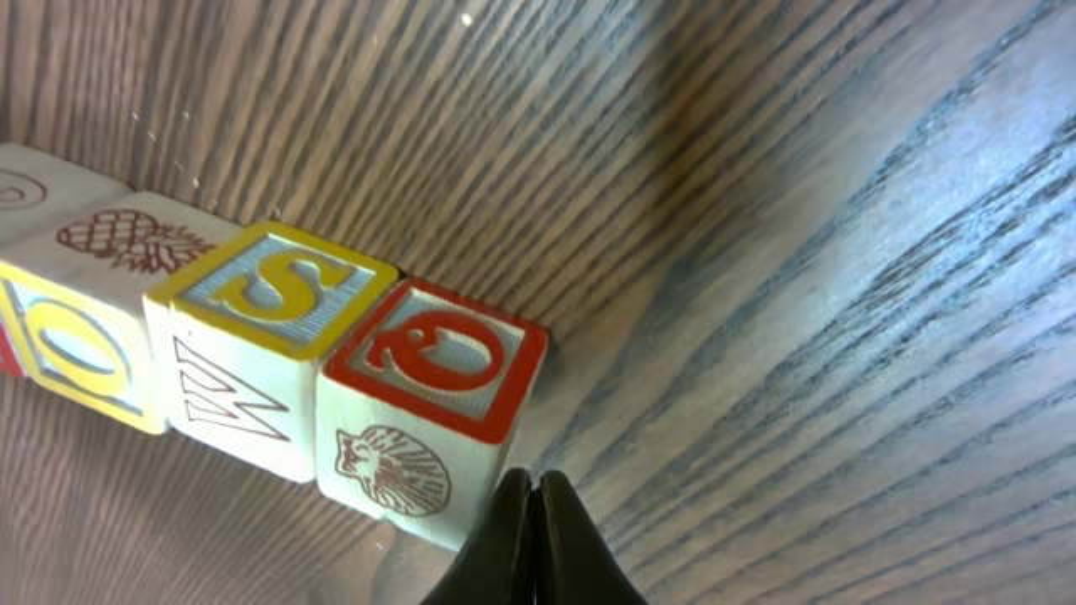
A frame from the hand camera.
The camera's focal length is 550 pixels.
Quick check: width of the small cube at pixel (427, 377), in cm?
3.0 cm

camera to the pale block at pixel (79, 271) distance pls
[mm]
90 mm

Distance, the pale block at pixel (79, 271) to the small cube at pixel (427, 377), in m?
0.061 m

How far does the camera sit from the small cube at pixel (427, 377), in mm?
86 mm

